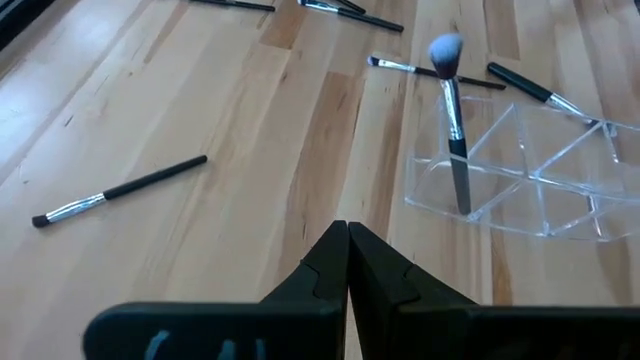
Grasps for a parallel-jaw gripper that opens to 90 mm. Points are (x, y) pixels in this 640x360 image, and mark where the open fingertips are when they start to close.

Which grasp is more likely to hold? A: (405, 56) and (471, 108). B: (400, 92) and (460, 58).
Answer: B

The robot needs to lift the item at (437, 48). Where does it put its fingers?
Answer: [[410, 97], [467, 68]]

